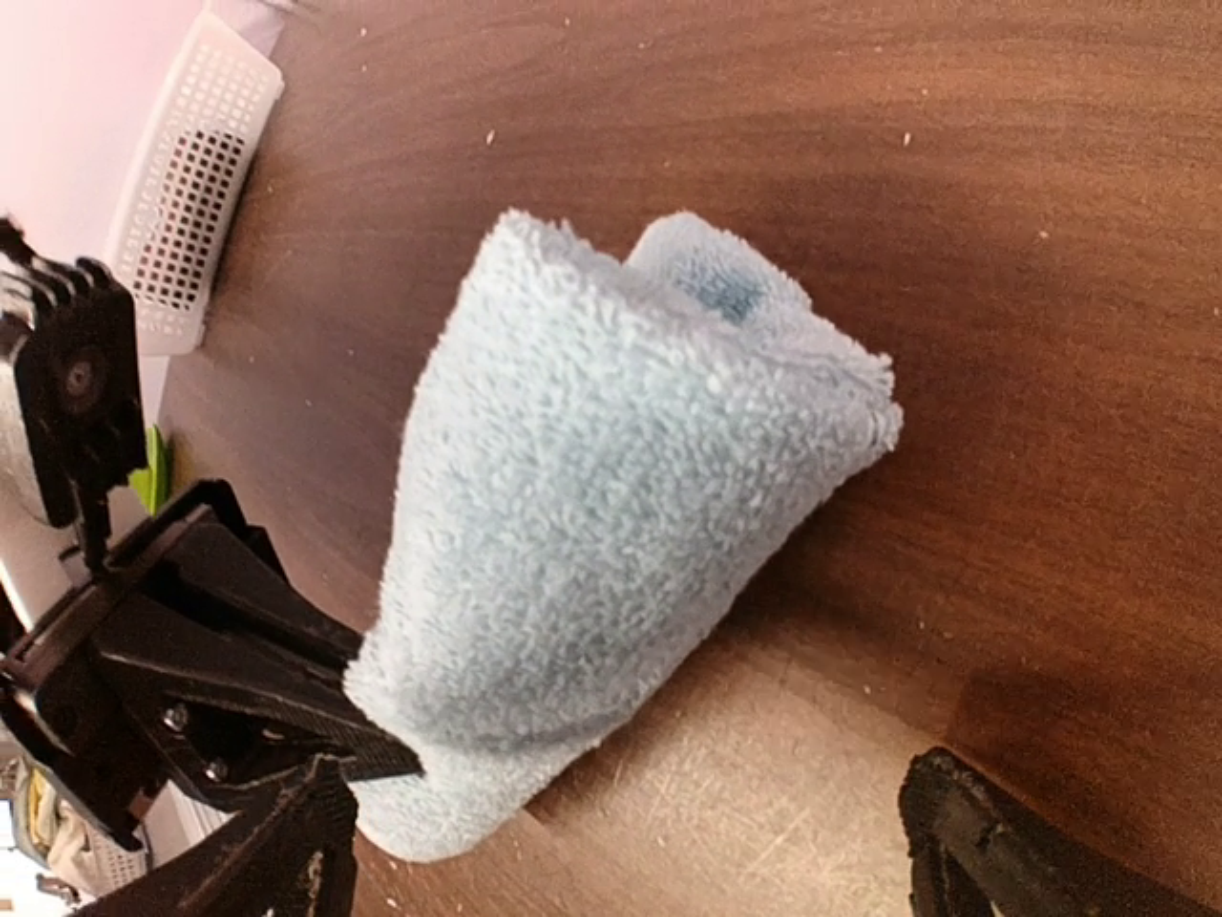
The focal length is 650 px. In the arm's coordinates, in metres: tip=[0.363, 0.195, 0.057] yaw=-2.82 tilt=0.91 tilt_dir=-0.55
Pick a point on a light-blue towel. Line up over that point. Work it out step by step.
Light-blue towel: pixel (625, 428)
Where the gripper would land: (766, 748)
Error right in the image ~ 0.020 m, after correcting for the viewing angle (in raw pixels, the point is left of the landing spot)
Error up in the image ~ 0.051 m
Image right, in the arm's axes = (cos(yaw), sin(yaw)) = (cos(-2.82), sin(-2.82)) = (-0.949, -0.316)
Image up, in the arm's axes = (-sin(yaw), cos(yaw)) = (0.316, -0.949)
Move = error right * image right + error up * image up = 0.020 * (-0.949, -0.316) + 0.051 * (0.316, -0.949) = (-0.003, -0.055) m
Goal = tip + move = (0.363, 0.195) + (-0.003, -0.055) = (0.360, 0.140) m
Length of the move = sqrt((-0.003)**2 + (-0.055)**2) = 0.055 m
Already lined up (within 0.02 m)? 0.055 >= 0.02, so no
